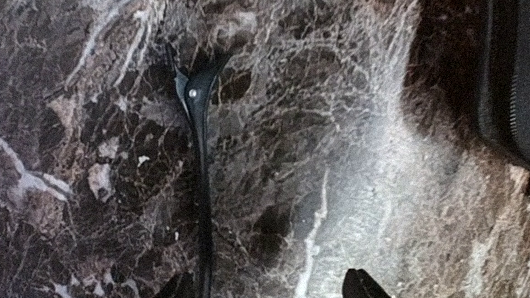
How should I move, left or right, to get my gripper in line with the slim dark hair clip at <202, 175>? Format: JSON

{"answer": "left"}

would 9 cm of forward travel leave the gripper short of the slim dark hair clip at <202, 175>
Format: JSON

{"answer": false}

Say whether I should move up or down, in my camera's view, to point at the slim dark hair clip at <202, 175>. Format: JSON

{"answer": "up"}

